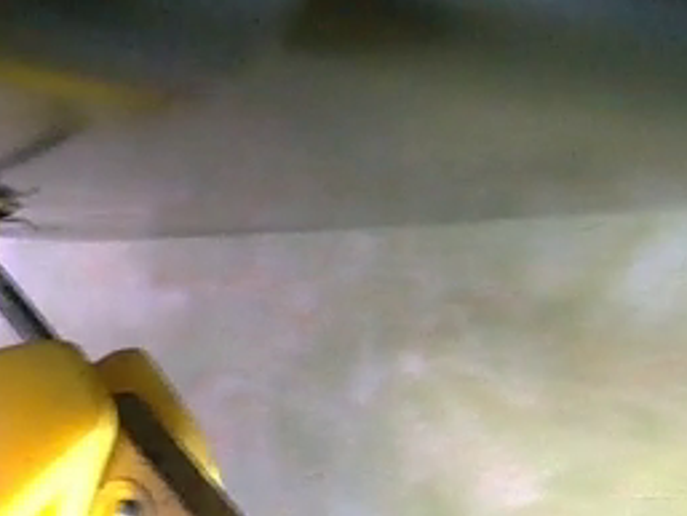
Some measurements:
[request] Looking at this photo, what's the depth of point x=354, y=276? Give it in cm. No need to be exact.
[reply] 20
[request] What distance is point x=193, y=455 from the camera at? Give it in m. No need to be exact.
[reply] 0.13
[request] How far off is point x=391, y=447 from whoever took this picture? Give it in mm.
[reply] 189
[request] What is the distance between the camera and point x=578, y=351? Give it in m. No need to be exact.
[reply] 0.15
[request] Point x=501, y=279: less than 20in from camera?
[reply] Yes
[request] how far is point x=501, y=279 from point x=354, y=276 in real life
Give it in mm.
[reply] 40
